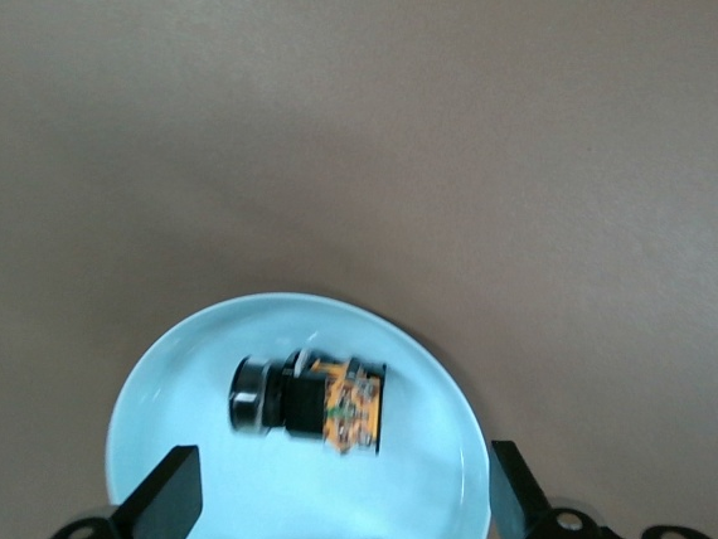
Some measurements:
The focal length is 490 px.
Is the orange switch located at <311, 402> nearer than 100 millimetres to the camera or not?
No.
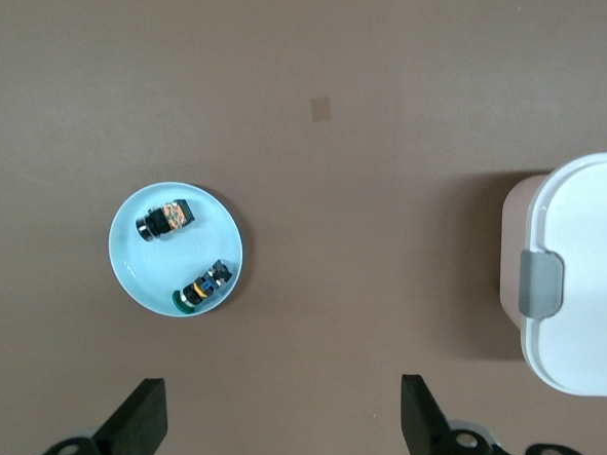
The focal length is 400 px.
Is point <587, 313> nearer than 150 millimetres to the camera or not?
No.
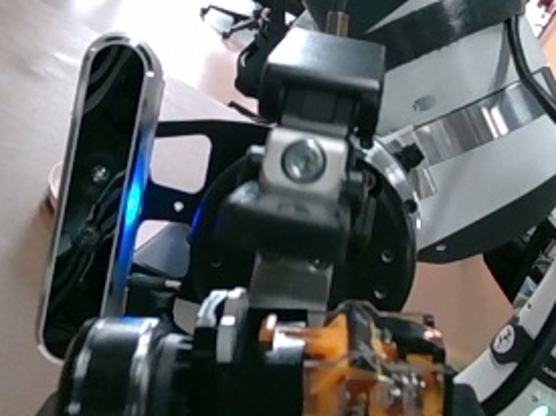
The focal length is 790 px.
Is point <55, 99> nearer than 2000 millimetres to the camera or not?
Yes.
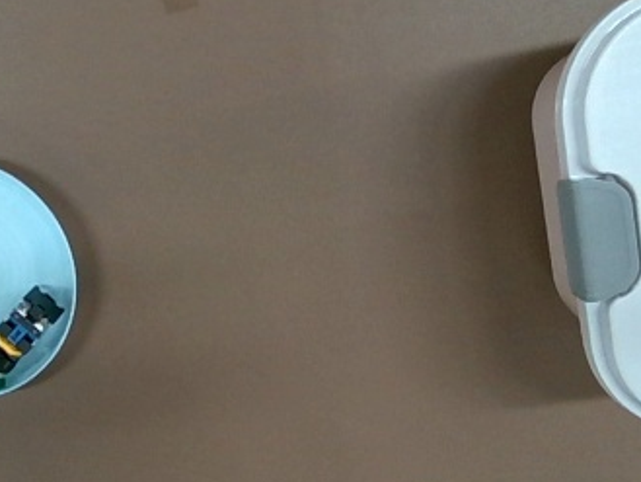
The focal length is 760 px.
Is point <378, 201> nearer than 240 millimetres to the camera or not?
No.
